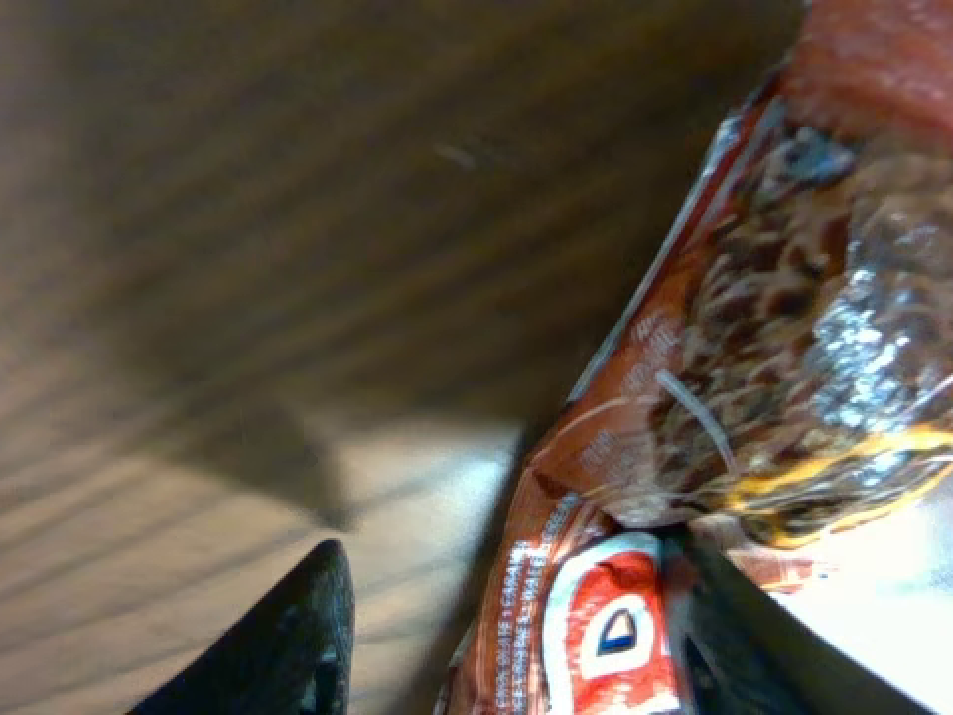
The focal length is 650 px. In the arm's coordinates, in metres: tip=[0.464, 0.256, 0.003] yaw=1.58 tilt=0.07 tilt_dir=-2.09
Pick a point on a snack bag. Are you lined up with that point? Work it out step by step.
Snack bag: at (888, 277)
Going straight down, the gripper lands at: (487, 591)
Gap right in the picture ≈ 0.040 m
Gap up in the picture ≈ 0.051 m
Picture right, in the arm's axes = (cos(yaw), sin(yaw)) = (cos(1.58), sin(1.58)) = (-0.009, 1.000)
Picture up, in the arm's axes = (-sin(yaw), cos(yaw)) = (-1.000, -0.009)
Move = gap right × picture right + gap up × picture up = 0.040 × (-0.009, 1.000) + 0.051 × (-1.000, -0.009) = (-0.051, 0.040) m
Target = tip + move = (0.464, 0.256) + (-0.051, 0.040) = (0.413, 0.296) m
Distance to move = √((-0.051)² + 0.040²) = 0.065 m
Lined up (within 0.02 m)? 0.065 ≥ 0.02, so no
